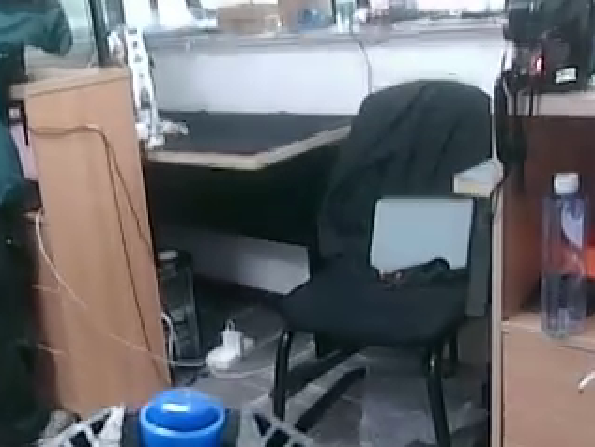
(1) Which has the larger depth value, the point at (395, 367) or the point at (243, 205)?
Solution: The point at (243, 205).
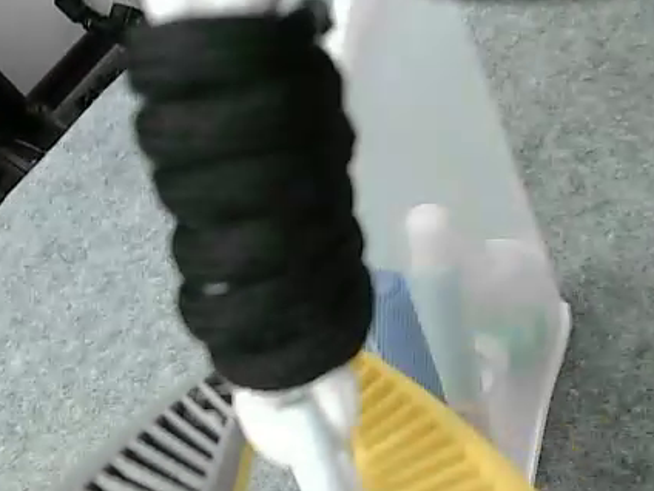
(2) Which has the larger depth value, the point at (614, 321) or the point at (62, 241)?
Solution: The point at (62, 241).
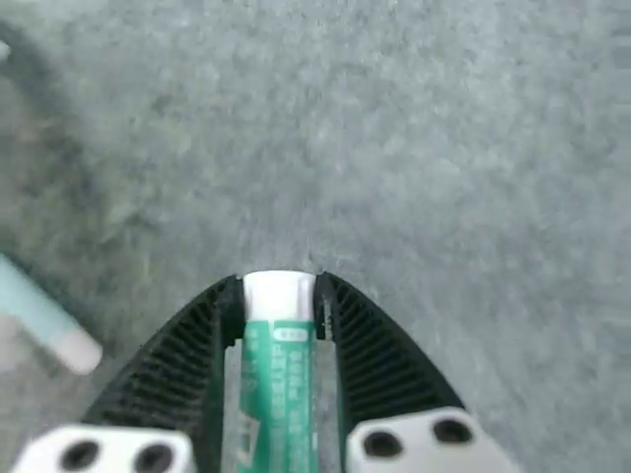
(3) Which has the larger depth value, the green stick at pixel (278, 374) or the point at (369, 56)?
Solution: The point at (369, 56).
